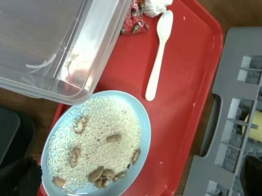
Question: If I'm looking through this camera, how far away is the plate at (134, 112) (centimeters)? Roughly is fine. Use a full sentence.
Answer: Relative to the camera, the plate at (134, 112) sits at a depth of 36 cm.

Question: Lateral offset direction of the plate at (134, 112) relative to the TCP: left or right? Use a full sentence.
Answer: The lateral correction needed for the plate at (134, 112) is to the left.

